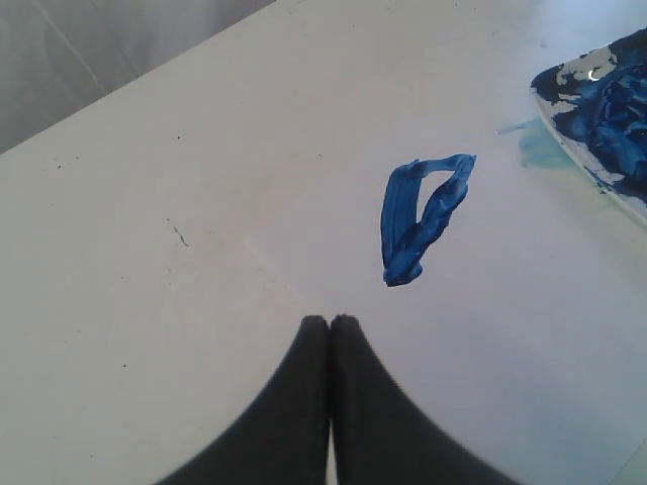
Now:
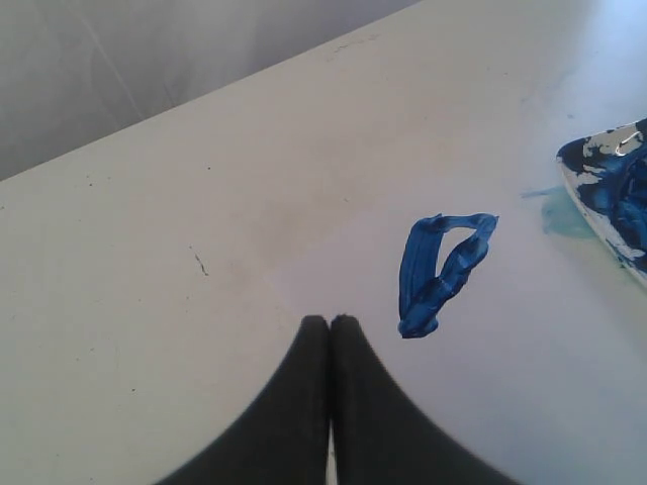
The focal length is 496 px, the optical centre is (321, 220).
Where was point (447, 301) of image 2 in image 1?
[430, 245]
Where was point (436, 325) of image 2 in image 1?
[420, 271]
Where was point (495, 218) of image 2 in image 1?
[473, 158]
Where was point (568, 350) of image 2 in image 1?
[552, 280]
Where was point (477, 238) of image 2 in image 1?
[456, 180]
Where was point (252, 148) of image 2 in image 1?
[221, 112]
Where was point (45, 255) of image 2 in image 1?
[22, 242]
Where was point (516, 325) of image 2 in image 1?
[499, 262]
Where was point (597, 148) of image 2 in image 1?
[571, 74]
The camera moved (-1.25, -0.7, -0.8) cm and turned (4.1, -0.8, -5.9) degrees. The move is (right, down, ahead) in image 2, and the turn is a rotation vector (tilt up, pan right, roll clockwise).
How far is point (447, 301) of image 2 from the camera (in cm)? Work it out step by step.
Match in image 1: (430, 245)
Lens distortion: small
Corrected for the turn = (430, 245) rotated by (-4.1, 0.8, 5.9) degrees = (433, 292)
Disparity in x = 433 − 447 = -14 px
Pixels from centre = 433 − 321 = 112 px
Depth = (focal length × move right − pixels from centre × move ahead) ÷ disparity = (496 × (-1.25) − 112 × (-0.8)) ÷ (-14) = (-620 − (-89.6)) ÷ (-14) = -530.4 ÷ (-14) = 37.9 cm
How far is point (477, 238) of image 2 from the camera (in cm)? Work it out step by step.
Match in image 1: (456, 180)
Lens distortion: small
Corrected for the turn = (456, 180) rotated by (-4.1, 0.8, 5.9) degrees = (465, 230)
Disparity in x = 465 − 477 = -12 px
Pixels from centre = 465 − 321 = 144 px
Depth = (focal length × move right − pixels from centre × move ahead) ÷ disparity = (496 × (-1.25) − 144 × (-0.8)) ÷ (-12) = (-620 − (-115.2)) ÷ (-12) = -504.8 ÷ (-12) = 42.1 cm
